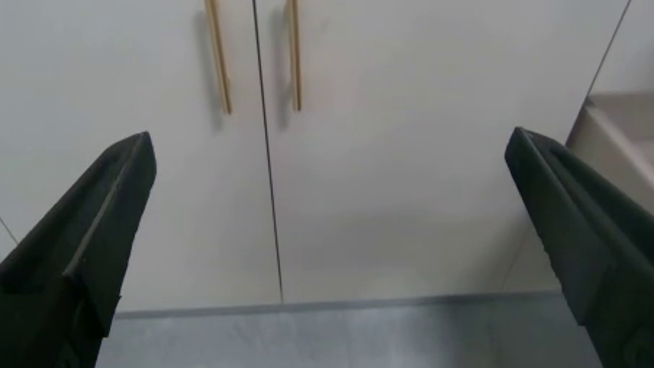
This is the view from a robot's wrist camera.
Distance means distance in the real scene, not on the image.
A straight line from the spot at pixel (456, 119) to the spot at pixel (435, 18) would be 0.148 metres long.
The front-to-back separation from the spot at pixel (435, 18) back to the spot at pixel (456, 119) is 0.105 metres.
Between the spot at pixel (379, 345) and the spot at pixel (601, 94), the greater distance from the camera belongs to the spot at pixel (379, 345).
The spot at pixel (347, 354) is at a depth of 0.920 metres.
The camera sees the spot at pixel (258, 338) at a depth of 0.934 metres.
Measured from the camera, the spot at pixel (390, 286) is 0.859 metres away.
